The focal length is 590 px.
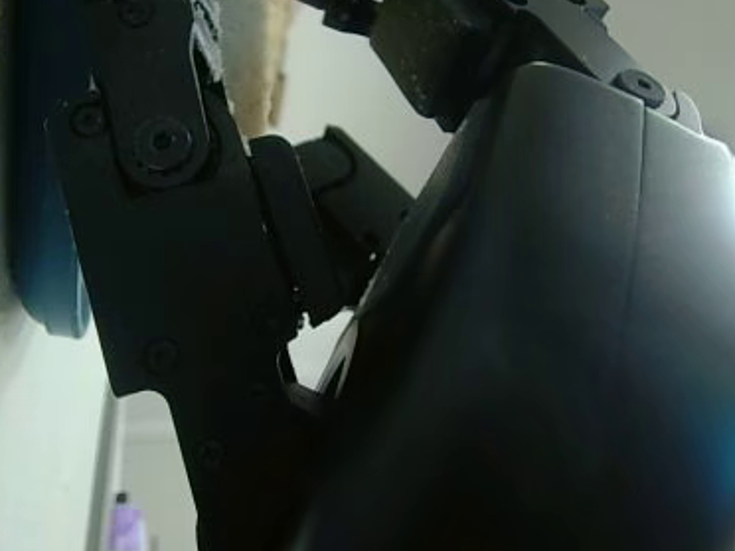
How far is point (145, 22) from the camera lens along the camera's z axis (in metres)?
0.07

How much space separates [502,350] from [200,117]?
45 mm

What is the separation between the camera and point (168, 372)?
72mm

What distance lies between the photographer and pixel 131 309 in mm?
71

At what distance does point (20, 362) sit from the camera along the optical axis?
161 mm

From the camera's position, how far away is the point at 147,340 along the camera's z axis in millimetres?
72

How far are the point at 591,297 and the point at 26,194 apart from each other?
0.12 meters

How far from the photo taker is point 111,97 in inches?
2.78

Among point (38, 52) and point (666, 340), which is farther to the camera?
point (38, 52)

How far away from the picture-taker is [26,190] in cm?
12.4

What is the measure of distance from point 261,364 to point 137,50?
42 millimetres

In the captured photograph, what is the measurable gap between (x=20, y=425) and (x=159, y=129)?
0.14m

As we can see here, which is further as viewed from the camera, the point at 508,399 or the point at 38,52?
the point at 38,52

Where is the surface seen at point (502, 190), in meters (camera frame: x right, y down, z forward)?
(0.014, -0.009, 0.061)

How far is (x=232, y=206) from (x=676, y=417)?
52 millimetres

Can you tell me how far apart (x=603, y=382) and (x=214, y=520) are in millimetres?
45

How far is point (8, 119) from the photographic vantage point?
0.389 ft

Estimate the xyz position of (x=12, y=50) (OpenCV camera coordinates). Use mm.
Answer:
(-73, -46, 114)

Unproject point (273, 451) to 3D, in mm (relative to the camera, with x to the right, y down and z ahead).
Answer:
(-11, 20, 72)

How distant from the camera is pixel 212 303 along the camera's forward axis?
0.07 m
